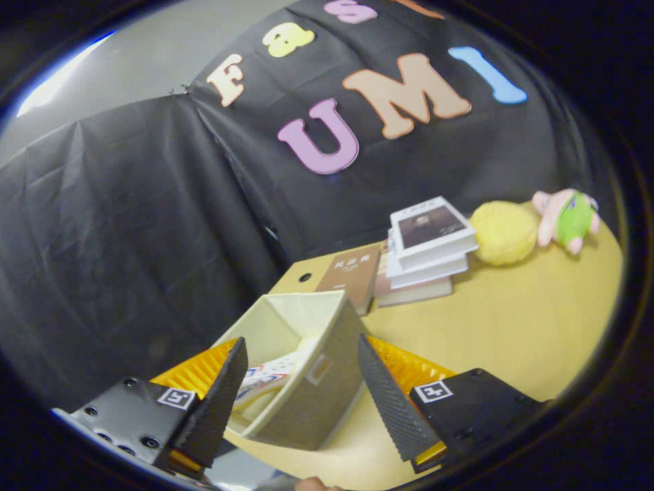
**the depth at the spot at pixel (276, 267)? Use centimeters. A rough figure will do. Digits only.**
110

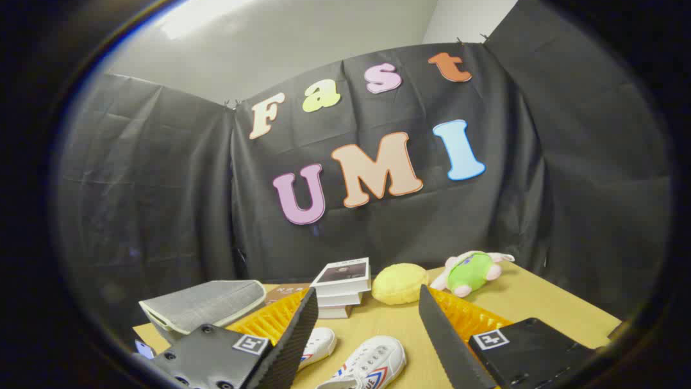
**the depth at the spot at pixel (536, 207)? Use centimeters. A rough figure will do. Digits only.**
64

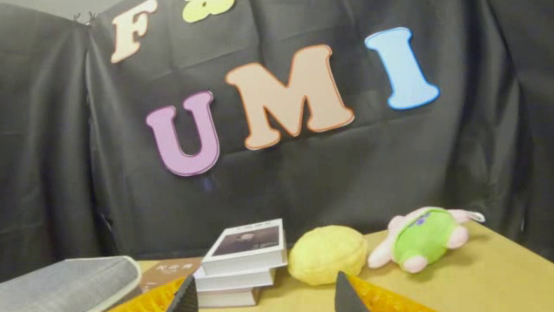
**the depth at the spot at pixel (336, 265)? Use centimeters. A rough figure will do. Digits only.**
50

